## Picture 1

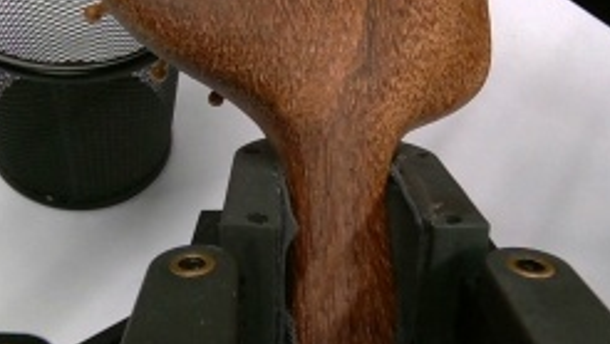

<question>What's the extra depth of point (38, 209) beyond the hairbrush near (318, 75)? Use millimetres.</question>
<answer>About 160 mm</answer>
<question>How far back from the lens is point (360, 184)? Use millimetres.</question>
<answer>About 76 mm</answer>
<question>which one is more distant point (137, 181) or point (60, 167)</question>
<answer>Point (137, 181)</answer>
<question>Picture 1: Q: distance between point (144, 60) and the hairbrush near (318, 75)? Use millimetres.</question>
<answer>About 113 mm</answer>
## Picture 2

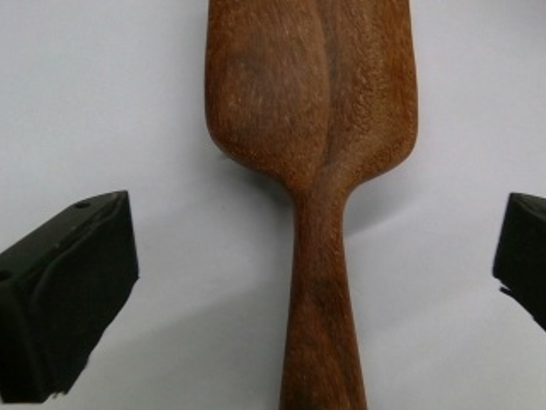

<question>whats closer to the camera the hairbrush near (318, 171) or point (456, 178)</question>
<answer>The hairbrush near (318, 171)</answer>
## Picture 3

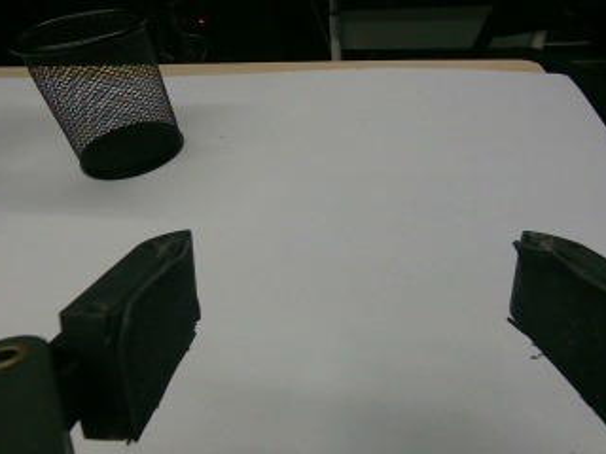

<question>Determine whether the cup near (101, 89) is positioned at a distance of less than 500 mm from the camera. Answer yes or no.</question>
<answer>Yes</answer>
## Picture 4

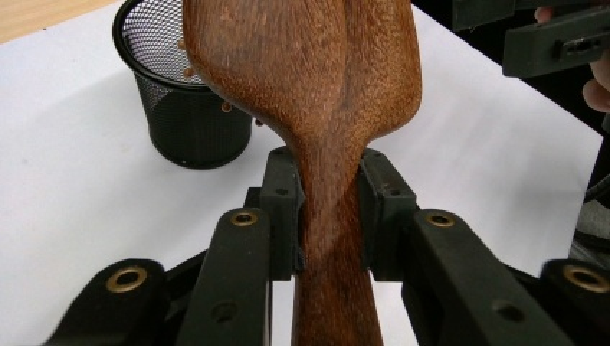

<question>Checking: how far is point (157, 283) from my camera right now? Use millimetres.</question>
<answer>About 58 mm</answer>
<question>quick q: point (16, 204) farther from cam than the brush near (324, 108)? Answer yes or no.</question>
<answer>Yes</answer>
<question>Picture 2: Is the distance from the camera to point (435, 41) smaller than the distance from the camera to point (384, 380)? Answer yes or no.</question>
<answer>No</answer>
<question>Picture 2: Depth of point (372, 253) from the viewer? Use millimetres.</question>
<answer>About 154 mm</answer>
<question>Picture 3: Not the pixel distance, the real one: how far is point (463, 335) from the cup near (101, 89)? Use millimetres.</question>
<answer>About 264 mm</answer>
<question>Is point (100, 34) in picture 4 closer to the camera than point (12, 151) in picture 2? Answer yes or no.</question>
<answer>No</answer>
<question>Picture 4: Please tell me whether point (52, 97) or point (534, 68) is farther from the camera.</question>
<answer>Point (52, 97)</answer>
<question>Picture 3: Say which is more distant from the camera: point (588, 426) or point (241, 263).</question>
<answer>Point (241, 263)</answer>
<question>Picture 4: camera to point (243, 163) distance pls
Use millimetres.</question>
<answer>About 264 mm</answer>
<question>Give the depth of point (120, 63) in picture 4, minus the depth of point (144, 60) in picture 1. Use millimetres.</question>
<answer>105 mm</answer>
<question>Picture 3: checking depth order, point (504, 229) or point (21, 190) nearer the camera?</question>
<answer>Point (504, 229)</answer>
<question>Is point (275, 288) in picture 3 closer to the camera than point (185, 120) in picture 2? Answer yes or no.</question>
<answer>No</answer>
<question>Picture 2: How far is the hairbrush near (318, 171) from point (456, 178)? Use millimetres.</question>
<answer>About 84 mm</answer>
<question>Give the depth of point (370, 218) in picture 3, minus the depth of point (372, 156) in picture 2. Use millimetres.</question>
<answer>119 mm</answer>
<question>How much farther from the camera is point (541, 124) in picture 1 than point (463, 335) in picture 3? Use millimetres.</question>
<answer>177 mm</answer>
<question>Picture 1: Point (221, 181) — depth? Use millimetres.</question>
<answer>About 269 mm</answer>
